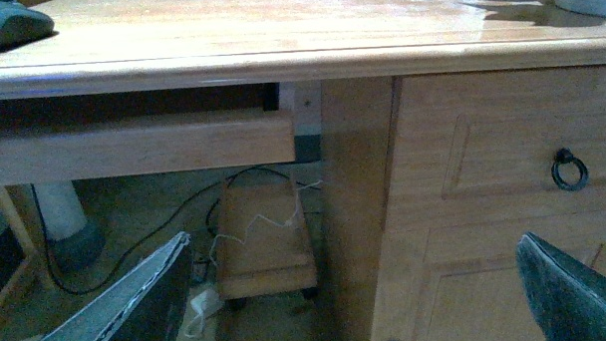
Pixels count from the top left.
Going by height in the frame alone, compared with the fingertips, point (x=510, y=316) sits lower.
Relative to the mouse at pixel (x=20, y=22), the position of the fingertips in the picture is lower.
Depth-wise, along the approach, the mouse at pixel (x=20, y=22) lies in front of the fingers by 0.295 metres.
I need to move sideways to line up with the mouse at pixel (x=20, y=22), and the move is 0.280 metres left.
